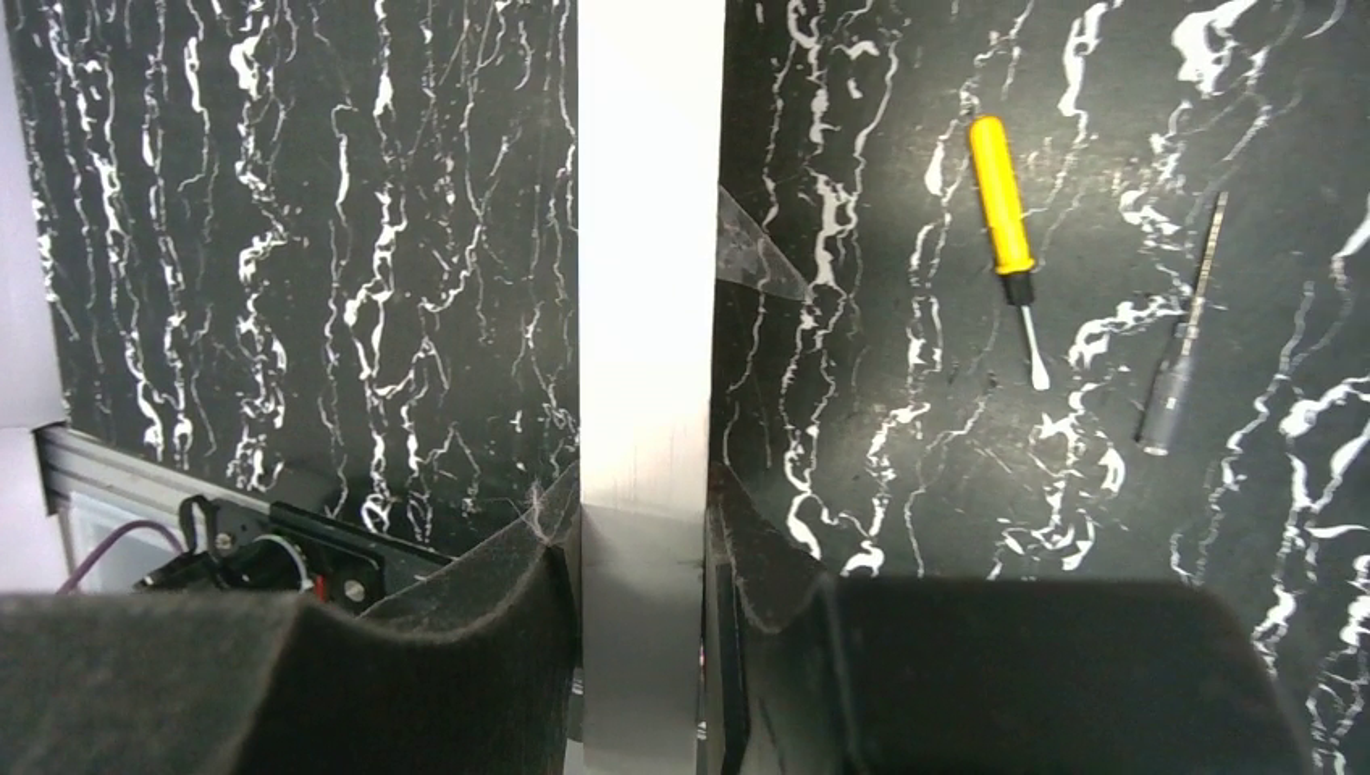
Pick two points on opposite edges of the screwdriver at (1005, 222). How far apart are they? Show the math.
Actual span ≈ 15.1 cm
Endpoints: (981, 116), (1043, 390)
Span in pixels = sqrt((1043 - 981)^2 + (390 - 116)^2) = 281 px
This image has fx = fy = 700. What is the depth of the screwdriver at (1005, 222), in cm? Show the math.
Depth = focal length * actual span / span in pixels = 700 * 15.1 / 281 = 37.6 cm
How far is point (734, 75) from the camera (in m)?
0.405
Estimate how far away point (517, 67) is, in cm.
44.3
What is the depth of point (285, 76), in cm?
50.3
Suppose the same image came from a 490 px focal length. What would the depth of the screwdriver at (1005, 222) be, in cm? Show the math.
Depth = focal length * actual span / span in pixels = 490 * 15.1 / 281 = 26.3 cm
